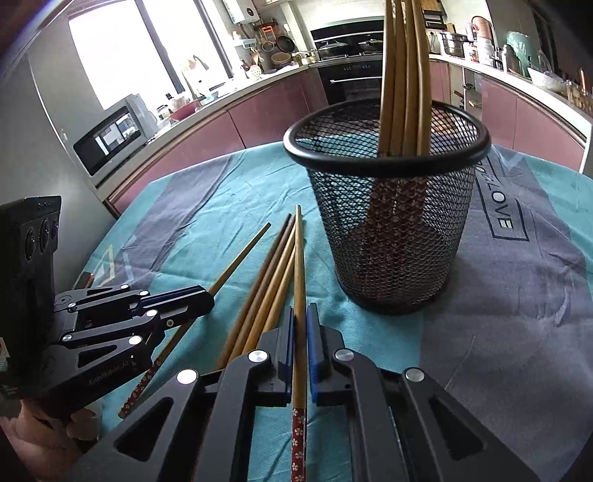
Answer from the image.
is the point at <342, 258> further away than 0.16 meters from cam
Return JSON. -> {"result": false}
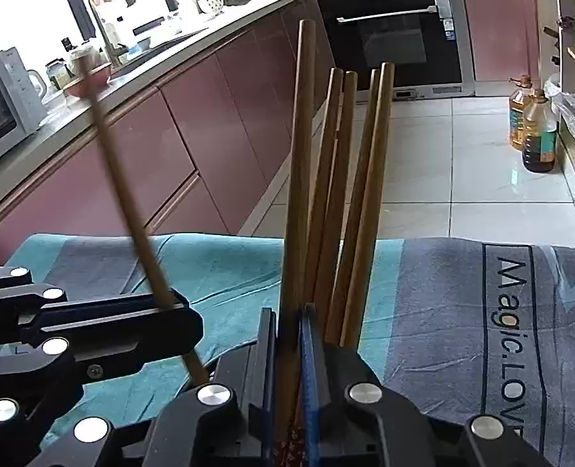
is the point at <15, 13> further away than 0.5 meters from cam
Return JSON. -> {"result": true}
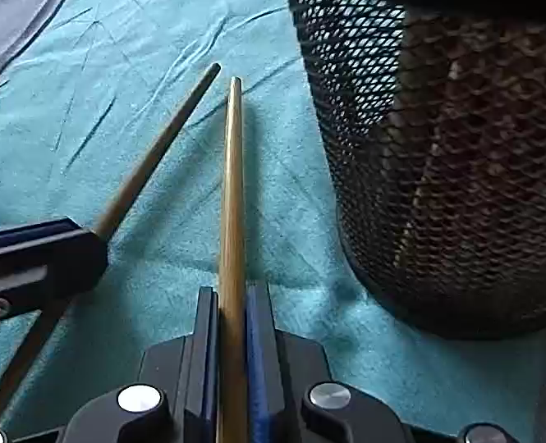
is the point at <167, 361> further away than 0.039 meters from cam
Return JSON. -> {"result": true}
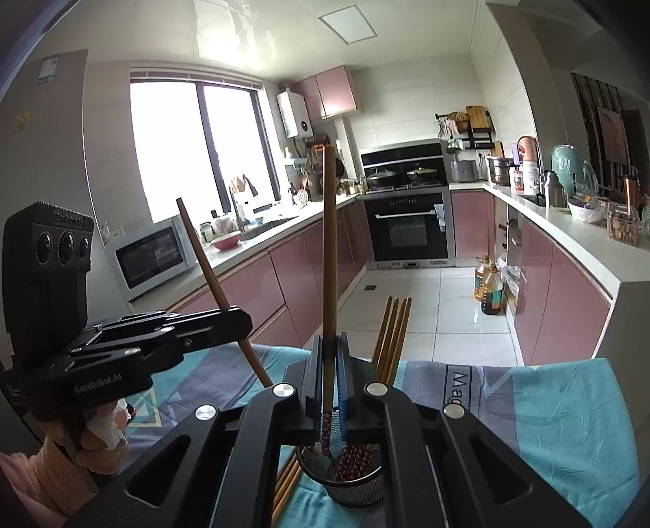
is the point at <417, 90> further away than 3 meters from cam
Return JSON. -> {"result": false}
